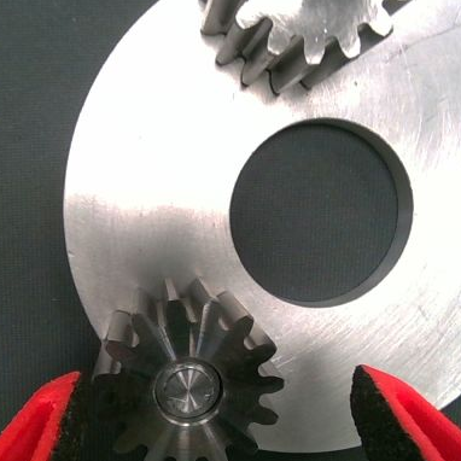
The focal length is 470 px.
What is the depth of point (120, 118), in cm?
12.0
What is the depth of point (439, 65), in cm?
12.4
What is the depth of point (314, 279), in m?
0.135
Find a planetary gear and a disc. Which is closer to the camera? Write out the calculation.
Planetary gear: pixel (178, 378), depth ≈ 10.2 cm
Disc: pixel (448, 100), depth ≈ 12.5 cm
Depths: 10.2 < 12.5
Answer: planetary gear
